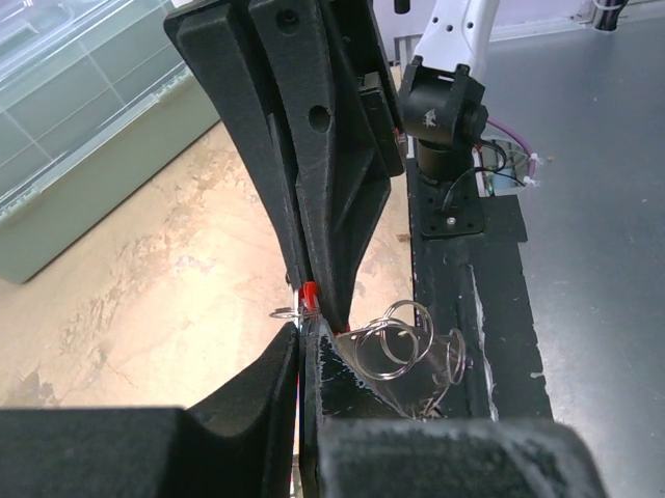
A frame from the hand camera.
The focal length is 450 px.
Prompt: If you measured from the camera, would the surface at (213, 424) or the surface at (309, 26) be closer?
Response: Depth-wise, of the surface at (213, 424) and the surface at (309, 26), the nearer is the surface at (213, 424).

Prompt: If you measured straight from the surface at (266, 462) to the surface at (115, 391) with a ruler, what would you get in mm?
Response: Taking depth into account, the surface at (266, 462) and the surface at (115, 391) are 482 millimeters apart.

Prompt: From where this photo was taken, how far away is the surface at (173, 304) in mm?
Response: Looking through the camera, the surface at (173, 304) is about 526 millimeters away.

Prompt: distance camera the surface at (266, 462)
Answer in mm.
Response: The depth at the surface at (266, 462) is 67 millimeters.

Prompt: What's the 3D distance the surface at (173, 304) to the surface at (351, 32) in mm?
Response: As the crow flies, the surface at (173, 304) to the surface at (351, 32) is 429 millimeters.

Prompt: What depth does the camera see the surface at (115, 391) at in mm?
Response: Along the camera's viewing axis, the surface at (115, 391) is 477 millimeters out.

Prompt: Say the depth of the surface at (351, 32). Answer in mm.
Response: The surface at (351, 32) is at a depth of 176 millimeters.

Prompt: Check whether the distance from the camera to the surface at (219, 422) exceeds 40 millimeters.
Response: Yes

